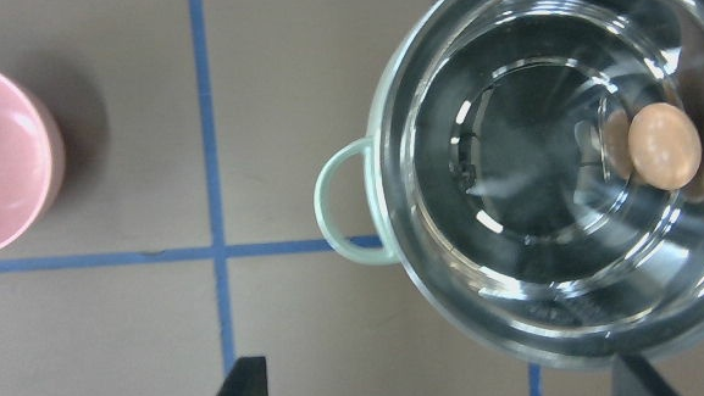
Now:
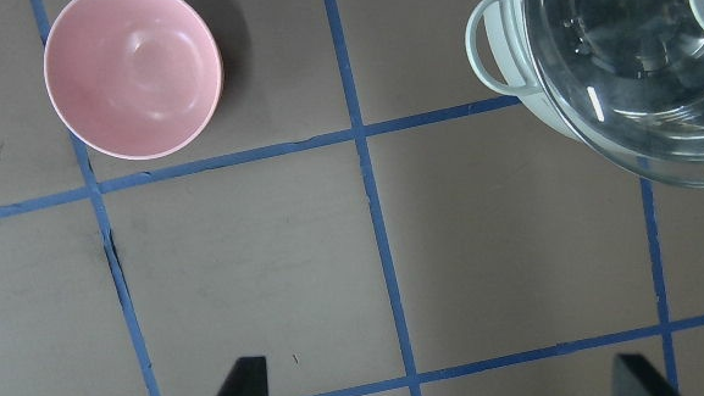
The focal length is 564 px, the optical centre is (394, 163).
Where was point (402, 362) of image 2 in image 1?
out of view
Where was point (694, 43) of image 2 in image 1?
[590, 216]
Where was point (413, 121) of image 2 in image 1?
[282, 247]
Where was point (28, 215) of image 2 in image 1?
out of view
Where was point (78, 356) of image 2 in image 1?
out of view
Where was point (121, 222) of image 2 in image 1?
out of view
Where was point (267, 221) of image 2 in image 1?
[101, 337]
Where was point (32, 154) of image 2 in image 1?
out of view
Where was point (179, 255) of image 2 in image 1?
out of view
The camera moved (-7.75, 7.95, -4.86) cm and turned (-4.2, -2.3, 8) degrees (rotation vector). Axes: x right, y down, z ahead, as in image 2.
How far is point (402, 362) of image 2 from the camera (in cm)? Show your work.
In image 1: out of view, so can't triangulate
Depth ≈ 52.7 cm
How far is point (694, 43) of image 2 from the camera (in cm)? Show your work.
In image 1: (590, 216)
Lens distortion: small
Without the rotation = (590, 216) rotated by (4.2, 2.3, -8) degrees = (618, 145)
Parallax in y = 145 - 43 = 102 px
Pixels from centre = 145 - 163 = -18 px
Depth = (focal length * move down - pixels from centre * move ahead) / parallax = (564 * 7.95 - (-18) * (-4.86)) / 102 = (4483.8 - 87.48) / 102 = 4396.32 / 102 = 43.1 cm
